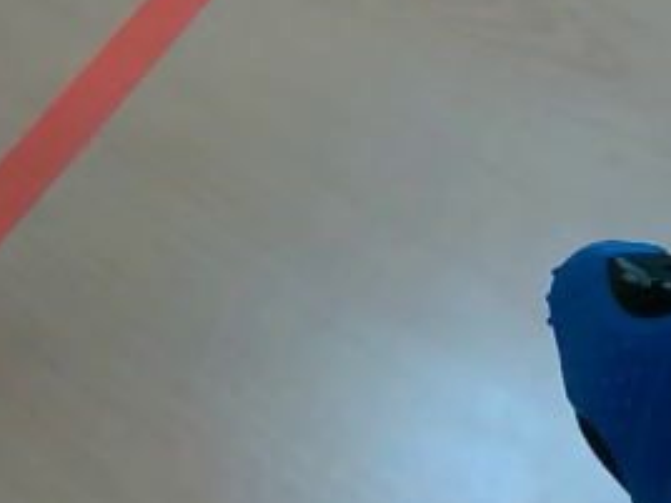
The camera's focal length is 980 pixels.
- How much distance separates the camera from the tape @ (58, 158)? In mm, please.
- The tape @ (58, 158) sits about 337 millimetres away.
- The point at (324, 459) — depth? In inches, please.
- About 12.2 inches from the camera.
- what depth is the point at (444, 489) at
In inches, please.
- It's 12.3 inches away.
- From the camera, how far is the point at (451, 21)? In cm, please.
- Roughly 39.7 centimetres.
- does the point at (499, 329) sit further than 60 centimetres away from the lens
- No
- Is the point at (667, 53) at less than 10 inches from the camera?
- No
